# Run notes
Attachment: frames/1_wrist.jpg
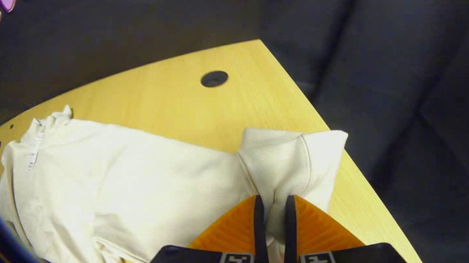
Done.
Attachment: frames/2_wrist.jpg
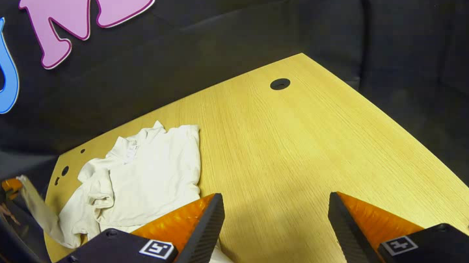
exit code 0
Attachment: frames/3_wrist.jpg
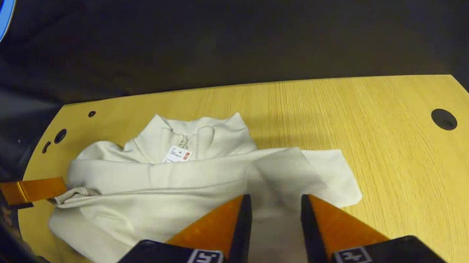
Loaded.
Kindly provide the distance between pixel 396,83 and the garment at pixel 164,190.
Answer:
45 cm
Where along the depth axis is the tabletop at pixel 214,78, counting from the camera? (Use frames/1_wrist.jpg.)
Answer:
37 cm
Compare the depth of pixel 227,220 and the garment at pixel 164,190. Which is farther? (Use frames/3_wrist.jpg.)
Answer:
the garment at pixel 164,190
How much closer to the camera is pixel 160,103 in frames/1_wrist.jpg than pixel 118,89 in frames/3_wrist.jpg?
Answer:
7 cm
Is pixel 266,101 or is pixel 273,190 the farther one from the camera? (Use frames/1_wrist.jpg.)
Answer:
pixel 266,101
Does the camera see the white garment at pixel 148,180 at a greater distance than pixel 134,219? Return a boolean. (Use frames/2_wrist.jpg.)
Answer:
true
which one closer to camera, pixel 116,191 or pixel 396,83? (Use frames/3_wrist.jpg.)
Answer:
pixel 116,191
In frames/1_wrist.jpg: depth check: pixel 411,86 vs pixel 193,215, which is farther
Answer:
pixel 411,86
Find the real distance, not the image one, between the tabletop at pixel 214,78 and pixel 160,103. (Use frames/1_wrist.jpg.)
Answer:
11 cm
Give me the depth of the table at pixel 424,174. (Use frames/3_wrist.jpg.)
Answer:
19 cm
